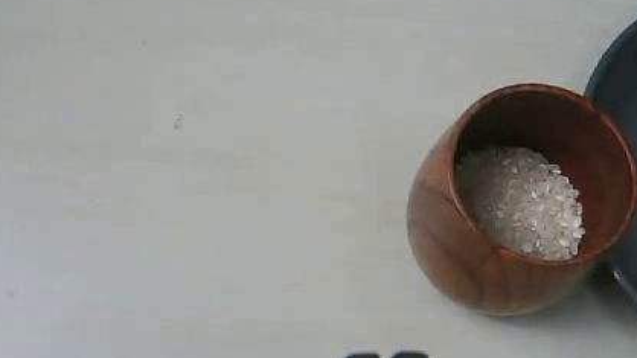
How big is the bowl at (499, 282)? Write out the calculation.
Real size ≈ 8.7 cm
Edges: (437, 288), (601, 112)
Size in the image = √((601 − 437)² + (288 − 112)²) = 241 px
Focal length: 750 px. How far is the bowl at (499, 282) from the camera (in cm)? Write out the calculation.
Distance from the camera = focal length × real size / size in the image = 750 × 8.7 / 241 = 27.1 cm
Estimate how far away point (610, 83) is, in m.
0.344
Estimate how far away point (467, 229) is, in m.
0.240
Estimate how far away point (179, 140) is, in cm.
31.8
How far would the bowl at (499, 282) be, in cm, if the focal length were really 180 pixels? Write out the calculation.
Distance from the camera = focal length × real size / size in the image = 180 × 8.7 / 241 = 6.5 cm
